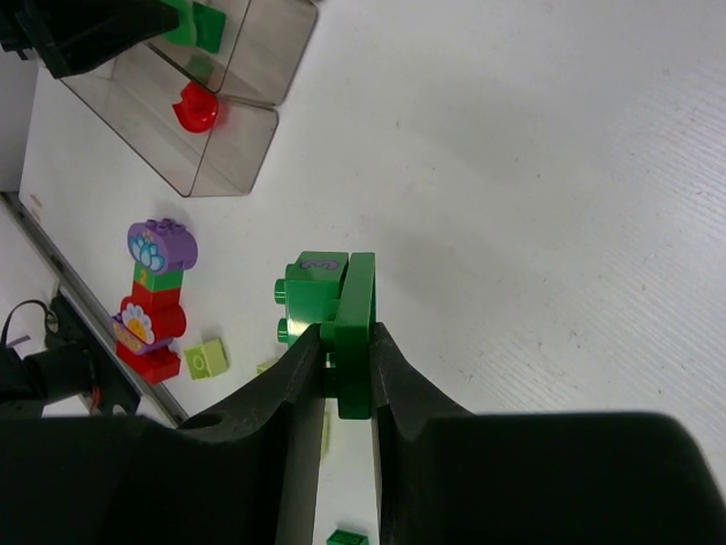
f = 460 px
pixel (279, 168) distance from lens:
35.5 cm
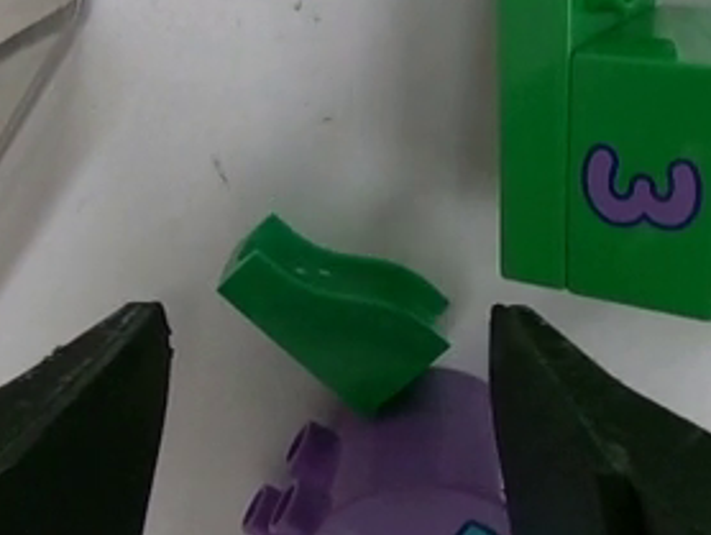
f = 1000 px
pixel (180, 298) distance from lens:
17.0 cm
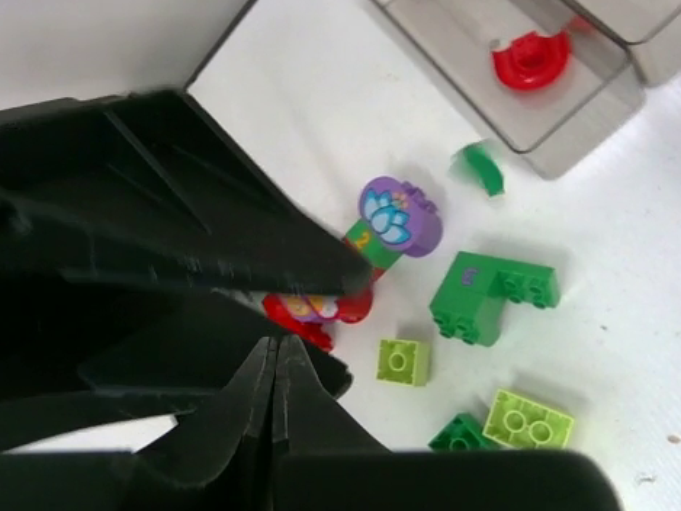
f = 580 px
pixel (50, 359) distance from lens:
15.0 cm
